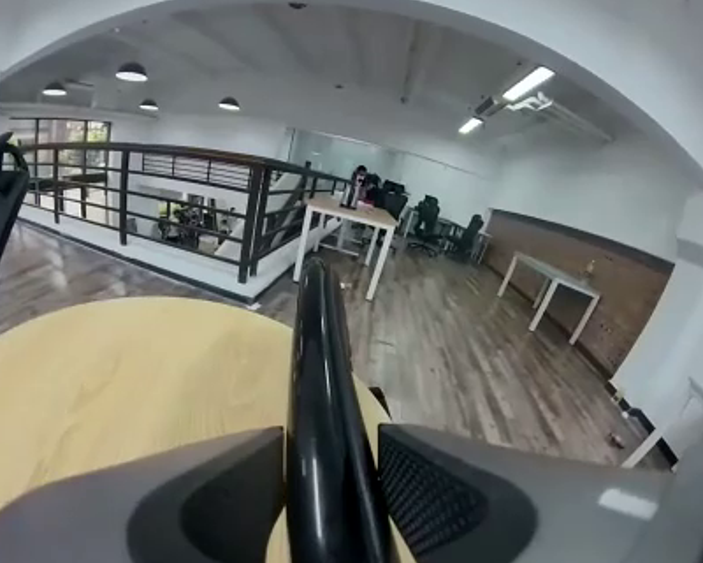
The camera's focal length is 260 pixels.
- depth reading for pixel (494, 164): 5.6 m.
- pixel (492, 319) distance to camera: 2.9 m.
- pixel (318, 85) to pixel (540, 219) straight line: 5.3 m.
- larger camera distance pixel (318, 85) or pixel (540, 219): Pixel (318, 85).
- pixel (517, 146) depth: 5.5 m.
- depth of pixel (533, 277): 4.2 m.
